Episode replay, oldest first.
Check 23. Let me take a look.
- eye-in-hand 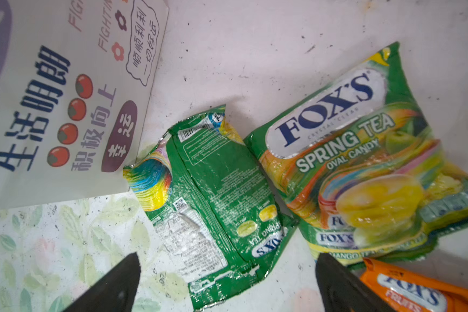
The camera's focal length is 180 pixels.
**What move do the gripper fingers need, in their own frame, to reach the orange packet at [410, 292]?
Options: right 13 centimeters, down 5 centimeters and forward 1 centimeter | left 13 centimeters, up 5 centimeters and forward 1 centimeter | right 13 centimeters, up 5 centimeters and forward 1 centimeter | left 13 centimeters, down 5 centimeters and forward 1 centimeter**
right 13 centimeters, down 5 centimeters and forward 1 centimeter

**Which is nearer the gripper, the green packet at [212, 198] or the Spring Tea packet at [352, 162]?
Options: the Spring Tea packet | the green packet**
the green packet

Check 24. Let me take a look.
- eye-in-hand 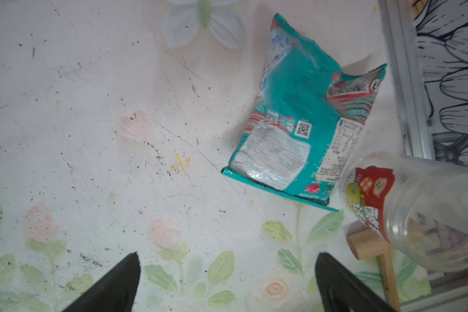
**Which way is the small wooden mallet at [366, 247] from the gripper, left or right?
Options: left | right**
right

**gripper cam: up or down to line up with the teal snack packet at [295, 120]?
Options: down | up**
up

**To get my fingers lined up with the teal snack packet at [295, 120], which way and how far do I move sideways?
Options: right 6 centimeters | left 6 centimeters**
right 6 centimeters

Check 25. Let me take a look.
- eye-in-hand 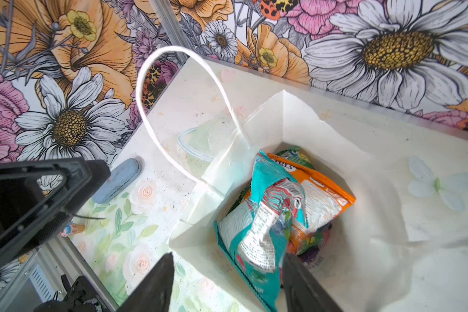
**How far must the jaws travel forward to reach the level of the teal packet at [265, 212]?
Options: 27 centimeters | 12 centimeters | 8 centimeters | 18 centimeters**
8 centimeters

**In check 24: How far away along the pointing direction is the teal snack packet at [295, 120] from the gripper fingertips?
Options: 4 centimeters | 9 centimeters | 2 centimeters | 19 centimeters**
9 centimeters

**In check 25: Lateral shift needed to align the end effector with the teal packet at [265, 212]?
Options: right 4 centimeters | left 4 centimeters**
right 4 centimeters

